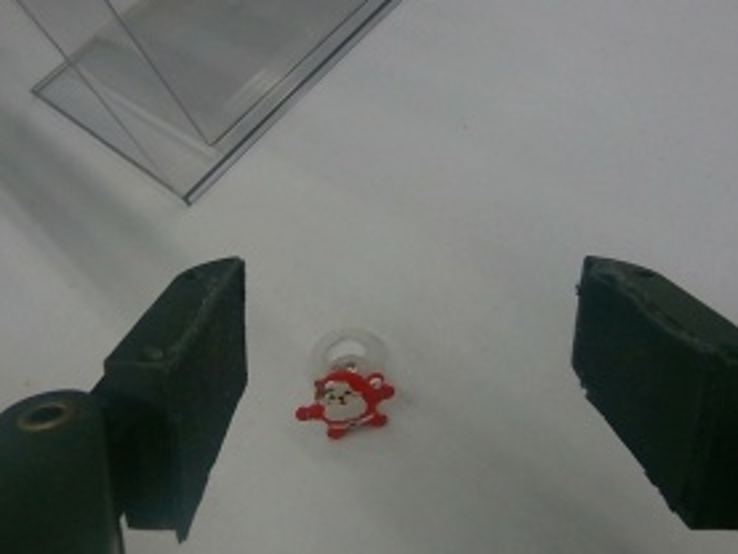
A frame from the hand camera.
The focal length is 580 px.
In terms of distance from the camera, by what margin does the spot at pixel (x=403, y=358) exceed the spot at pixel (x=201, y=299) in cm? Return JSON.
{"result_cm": 9.8}
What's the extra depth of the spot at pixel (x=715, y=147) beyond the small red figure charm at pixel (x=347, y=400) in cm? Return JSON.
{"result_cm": 2.9}
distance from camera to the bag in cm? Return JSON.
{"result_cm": null}
